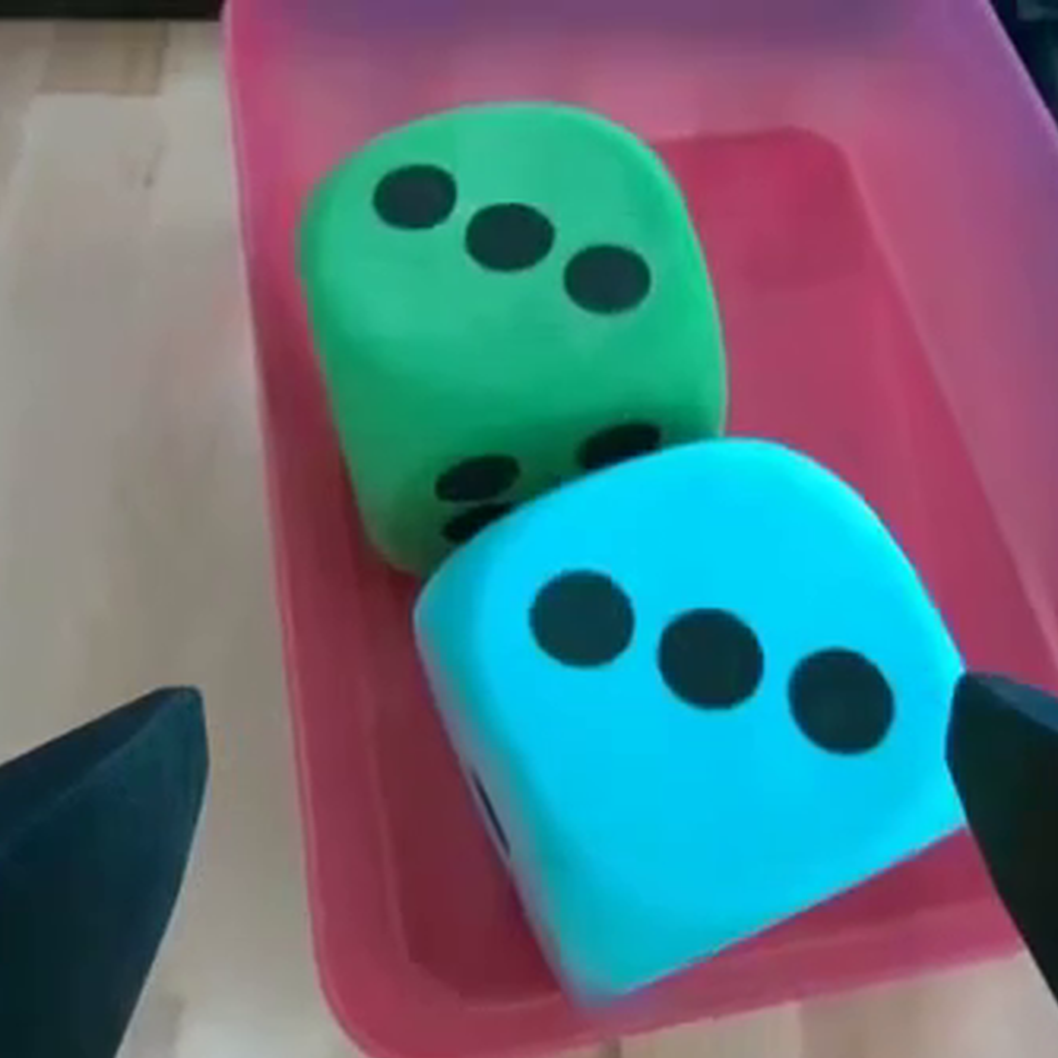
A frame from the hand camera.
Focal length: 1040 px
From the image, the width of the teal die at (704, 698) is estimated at 8.1 centimetres.
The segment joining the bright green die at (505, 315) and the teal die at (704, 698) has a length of 8.1 centimetres.
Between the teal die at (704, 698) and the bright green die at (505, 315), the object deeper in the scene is the bright green die.
